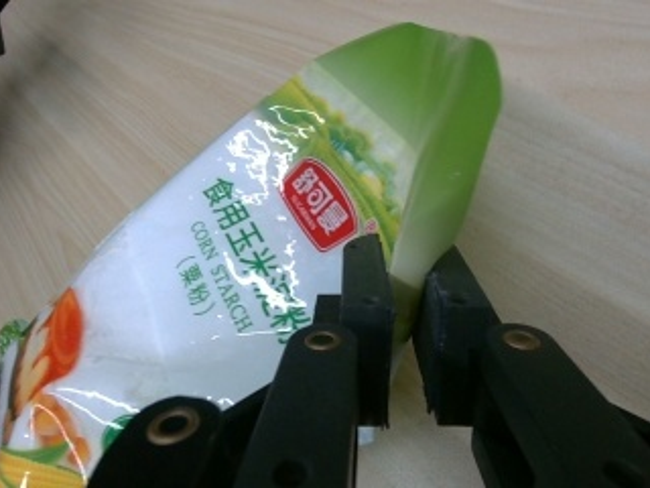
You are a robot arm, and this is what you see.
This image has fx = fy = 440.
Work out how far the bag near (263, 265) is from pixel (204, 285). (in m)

about 0.020 meters

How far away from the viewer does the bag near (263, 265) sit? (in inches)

about 5.2 inches

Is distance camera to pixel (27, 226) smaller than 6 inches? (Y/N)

N

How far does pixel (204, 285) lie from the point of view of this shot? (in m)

about 0.136 meters

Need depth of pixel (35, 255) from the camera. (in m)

about 0.264 meters

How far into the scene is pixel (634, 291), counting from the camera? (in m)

about 0.116 meters

